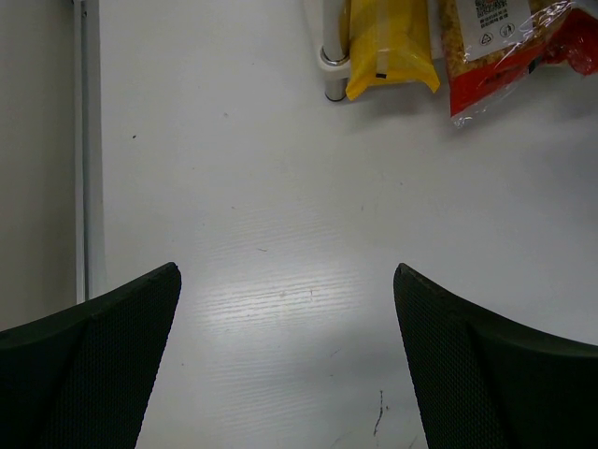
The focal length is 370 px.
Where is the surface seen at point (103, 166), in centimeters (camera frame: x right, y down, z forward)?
(-23.1, -7.3, 43.0)

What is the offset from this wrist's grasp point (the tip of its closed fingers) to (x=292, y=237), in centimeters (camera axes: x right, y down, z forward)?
(0.0, -0.7, 24.2)

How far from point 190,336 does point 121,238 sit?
0.443 feet

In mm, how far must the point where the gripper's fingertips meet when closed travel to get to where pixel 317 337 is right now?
235

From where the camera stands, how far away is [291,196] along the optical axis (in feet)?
1.319

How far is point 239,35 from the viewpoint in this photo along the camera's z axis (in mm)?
459

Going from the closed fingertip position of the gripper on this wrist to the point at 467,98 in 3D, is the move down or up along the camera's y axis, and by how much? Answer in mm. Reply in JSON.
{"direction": "up", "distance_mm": 136}

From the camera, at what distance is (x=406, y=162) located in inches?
15.76

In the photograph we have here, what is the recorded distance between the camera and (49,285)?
407 millimetres

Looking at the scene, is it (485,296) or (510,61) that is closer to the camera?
(510,61)

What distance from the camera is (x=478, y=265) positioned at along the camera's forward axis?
0.368m

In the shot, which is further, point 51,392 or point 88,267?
point 88,267

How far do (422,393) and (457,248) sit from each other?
29.5 cm

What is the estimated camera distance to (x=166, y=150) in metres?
0.429

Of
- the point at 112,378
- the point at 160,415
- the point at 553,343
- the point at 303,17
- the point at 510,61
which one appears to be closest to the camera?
the point at 553,343

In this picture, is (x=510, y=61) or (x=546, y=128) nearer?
(x=510, y=61)

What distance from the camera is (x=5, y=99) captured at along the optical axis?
0.407 metres

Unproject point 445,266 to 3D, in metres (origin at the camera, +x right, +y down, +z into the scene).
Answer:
(0.148, 0.039, 0.370)

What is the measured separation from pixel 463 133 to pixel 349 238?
0.174 m

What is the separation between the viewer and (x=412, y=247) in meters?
0.378

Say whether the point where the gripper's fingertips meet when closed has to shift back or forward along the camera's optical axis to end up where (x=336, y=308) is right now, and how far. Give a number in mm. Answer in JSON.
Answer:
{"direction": "forward", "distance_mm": 220}

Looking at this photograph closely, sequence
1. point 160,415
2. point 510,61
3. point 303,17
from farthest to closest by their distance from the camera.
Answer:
point 303,17
point 160,415
point 510,61

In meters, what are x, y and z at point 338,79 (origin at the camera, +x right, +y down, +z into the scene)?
(0.042, -0.157, 0.389)

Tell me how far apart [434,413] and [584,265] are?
1.182 ft

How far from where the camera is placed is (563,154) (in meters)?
0.388

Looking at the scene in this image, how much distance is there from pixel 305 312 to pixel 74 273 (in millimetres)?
276

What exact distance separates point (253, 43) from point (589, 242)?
43.4 centimetres
